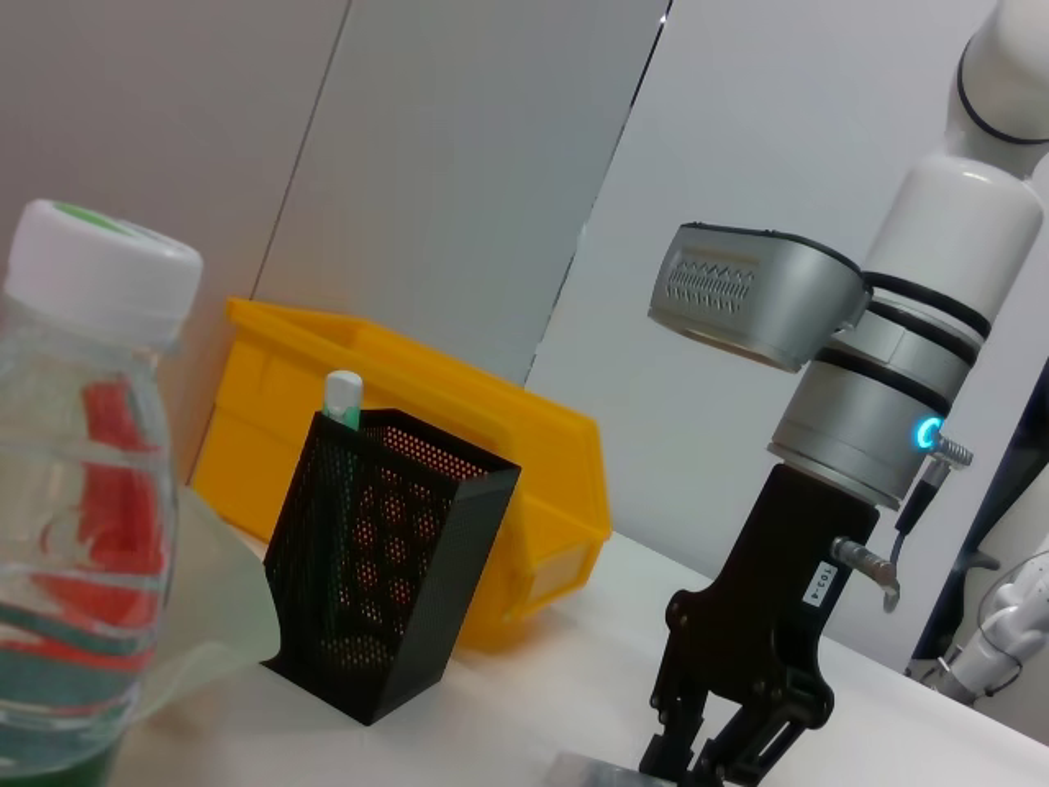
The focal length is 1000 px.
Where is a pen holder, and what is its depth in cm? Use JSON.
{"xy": [385, 574], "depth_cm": 40.0}
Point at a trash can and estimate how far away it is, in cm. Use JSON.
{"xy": [494, 445], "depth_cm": 48.3}
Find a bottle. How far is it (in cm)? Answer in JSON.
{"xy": [82, 494], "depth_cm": 18.5}
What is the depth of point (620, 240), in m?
0.901
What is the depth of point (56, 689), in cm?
18.4
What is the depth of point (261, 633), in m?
0.334
